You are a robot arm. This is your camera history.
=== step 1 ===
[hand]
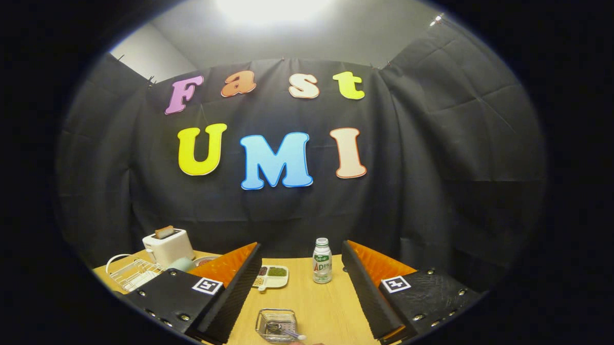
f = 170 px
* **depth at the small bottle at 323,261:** 0.430 meters
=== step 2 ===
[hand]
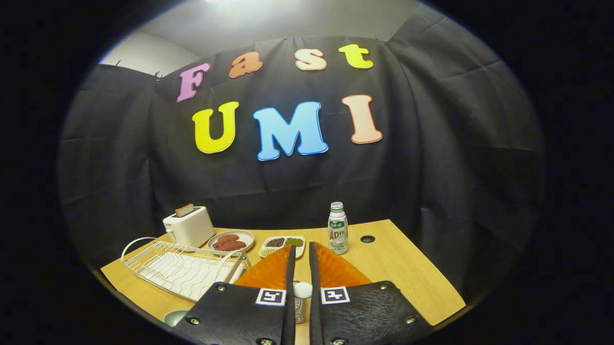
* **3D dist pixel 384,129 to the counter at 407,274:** 0.732 meters
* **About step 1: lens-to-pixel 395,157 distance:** 0.821 meters
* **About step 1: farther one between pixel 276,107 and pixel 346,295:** pixel 276,107
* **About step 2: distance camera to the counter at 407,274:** 0.297 meters
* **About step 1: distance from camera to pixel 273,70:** 0.833 meters
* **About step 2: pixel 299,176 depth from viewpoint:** 0.804 meters
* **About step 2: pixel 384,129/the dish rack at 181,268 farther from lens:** pixel 384,129
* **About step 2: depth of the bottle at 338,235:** 0.463 meters
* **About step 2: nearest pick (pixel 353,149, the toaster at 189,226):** the toaster at 189,226
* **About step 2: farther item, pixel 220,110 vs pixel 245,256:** pixel 220,110
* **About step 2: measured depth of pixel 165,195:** 0.769 meters
